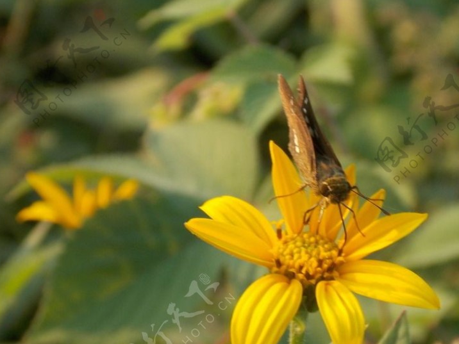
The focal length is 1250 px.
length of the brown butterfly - 3.3 cm
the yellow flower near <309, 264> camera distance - 23.3 cm
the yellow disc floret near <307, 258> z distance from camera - 23.4 cm
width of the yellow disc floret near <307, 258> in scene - 1.3 cm
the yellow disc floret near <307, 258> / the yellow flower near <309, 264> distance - 0.2 cm
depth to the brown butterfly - 23.7 cm
